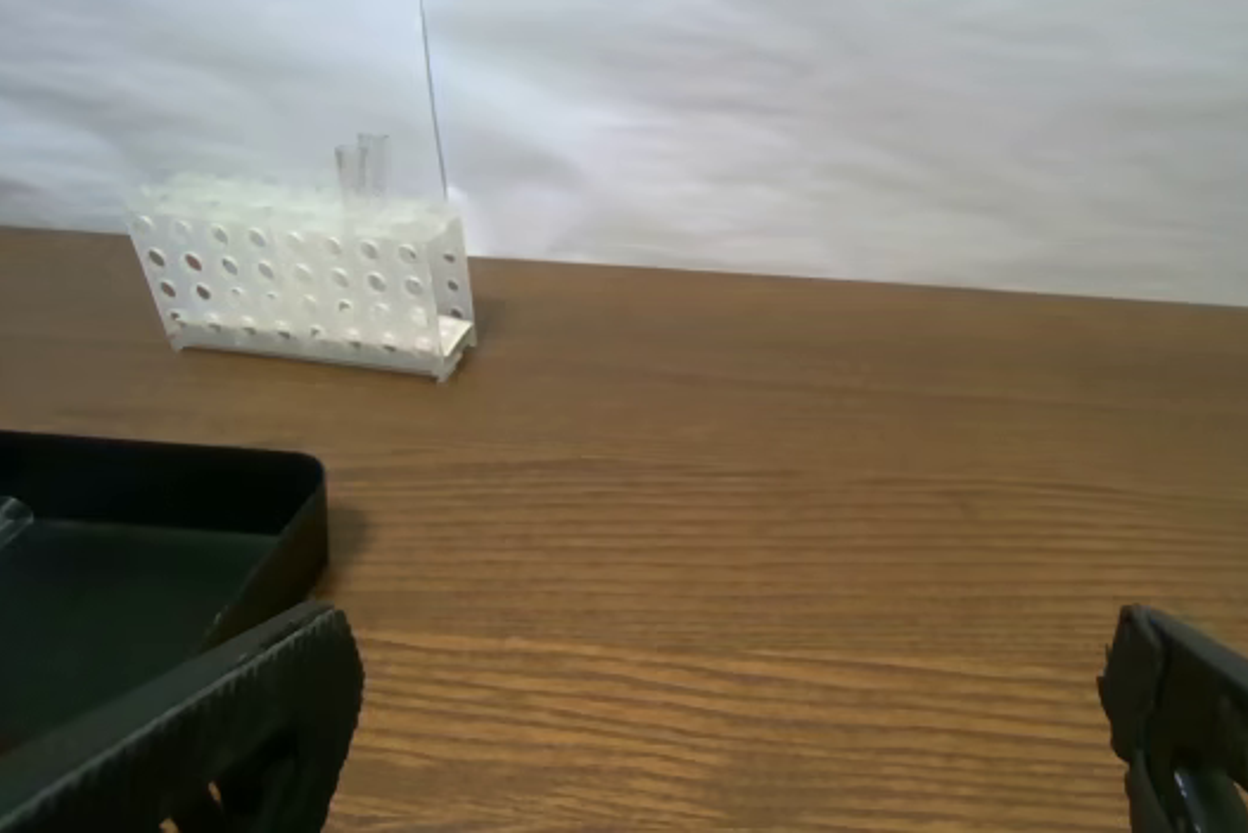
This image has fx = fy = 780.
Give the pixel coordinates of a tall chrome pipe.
No tall chrome pipe in view, so I can't say.
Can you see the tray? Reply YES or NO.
YES.
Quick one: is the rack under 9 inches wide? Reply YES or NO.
YES.
